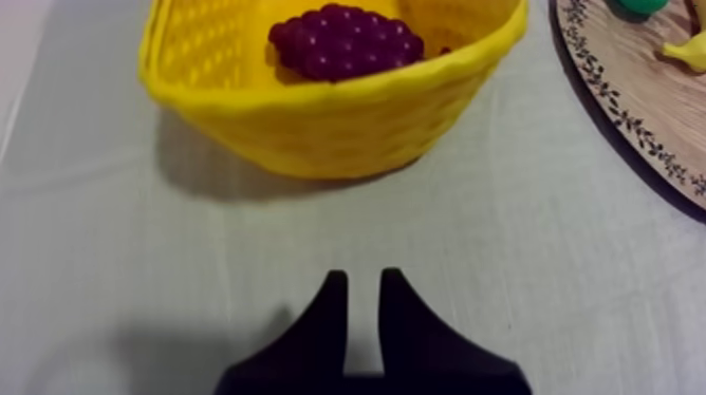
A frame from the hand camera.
Could you estimate how much farther point (460, 198) is from the camera than the yellow basket located at (336, 126)? Tell me briefly.
Answer:
Just about 75 mm.
Please estimate how far point (360, 222) lies from the yellow basket located at (336, 126). Tell me briefly.
Answer:
roughly 89 mm
Please determine how far apart point (318, 227) and point (516, 165) are. Tell me briefly.
Answer:
Looks like 136 mm.
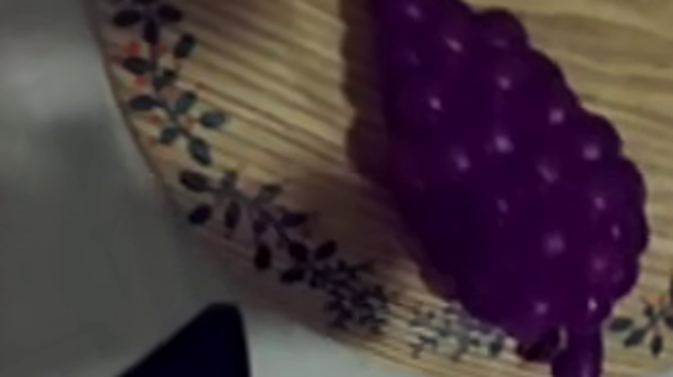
Could you estimate how much farther point (72, 272) is from the camera than point (488, 33)? Tell me briefly.
Answer:
Just about 40 mm.
Please estimate how far the round wooden board located at (243, 29) lies from point (488, 33). Tell me briefly.
Answer:
roughly 74 mm
Please determine how far apart point (431, 188) and point (317, 13) are. Tell me briefly.
Answer:
Looks like 68 mm.
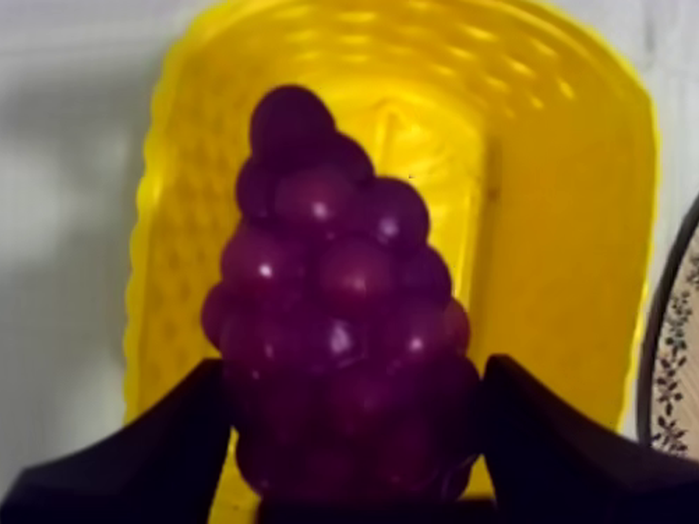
Please estimate how far point (50, 343) lies from the yellow basket located at (562, 209). Tell me briefly.
Answer:
roughly 297 mm
Please determine how far apart point (394, 59) and point (664, 381) are. Tell me briefly.
Answer:
Looks like 252 mm.
